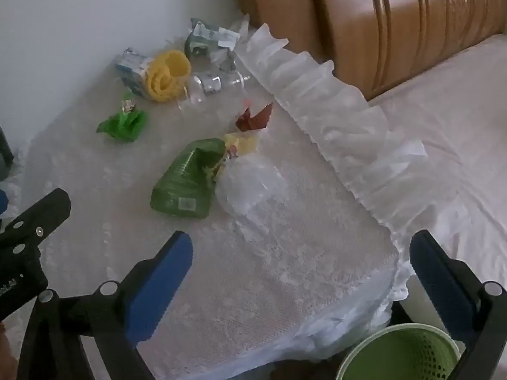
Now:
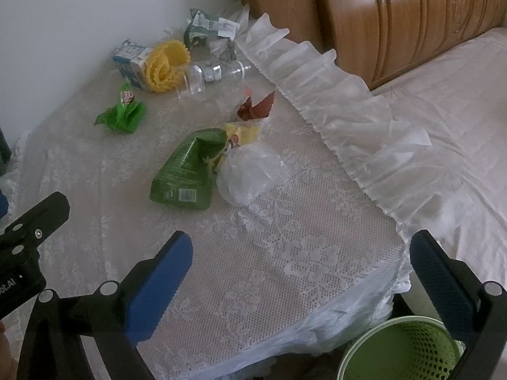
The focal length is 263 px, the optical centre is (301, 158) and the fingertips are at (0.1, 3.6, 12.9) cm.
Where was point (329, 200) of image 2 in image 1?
[326, 210]
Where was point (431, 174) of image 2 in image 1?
[426, 185]
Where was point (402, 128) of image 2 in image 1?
[398, 139]
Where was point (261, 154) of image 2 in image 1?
[258, 165]
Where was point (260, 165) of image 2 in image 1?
[257, 175]
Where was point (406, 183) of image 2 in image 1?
[401, 193]
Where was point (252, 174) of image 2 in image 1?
[250, 184]
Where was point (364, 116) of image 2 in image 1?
[360, 127]
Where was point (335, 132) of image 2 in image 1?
[332, 143]
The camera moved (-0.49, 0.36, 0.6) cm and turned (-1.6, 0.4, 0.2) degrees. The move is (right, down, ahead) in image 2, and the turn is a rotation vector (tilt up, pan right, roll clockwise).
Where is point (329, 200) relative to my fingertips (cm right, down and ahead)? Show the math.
Same point in image 1: (326, 210)
Lens distortion: small
Corrected for the turn = (326, 210) rotated by (1.6, -0.4, -0.2) degrees = (324, 202)
Parallax in x = 324 − 329 = -5 px, too small to triangulate
Estimated depth ≈ 25.7 cm
Right of the camera = (x − centre x) × depth ÷ focal length = (329 − 301) × 25.7 ÷ 263 = 2.7 cm
Down from the camera = (y − centre y) × depth ÷ focal length = (200 − 158) × 25.7 ÷ 263 = 4.1 cm
From the fingertips = (right, down, depth) − fingertips = (2.7, 4.1, 25.7) − (0.1, 3.6, 12.9) = (2.6, 0.5, 12.8) cm
Between the fingers? no
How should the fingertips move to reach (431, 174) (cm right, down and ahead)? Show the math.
Same point in image 1: (426, 185)
Lens distortion: too large to triangulate
Estimated depth ≈ 25.1 cm
Right of the camera ≈ 13.7 cm
Down from the camera ≈ 1.7 cm
From the fingertips = (right, down, depth) − fingertips = (13.7, 1.7, 25.1) − (0.1, 3.6, 12.9) = (13.6, -1.9, 12.2) cm
Between the fingers? no
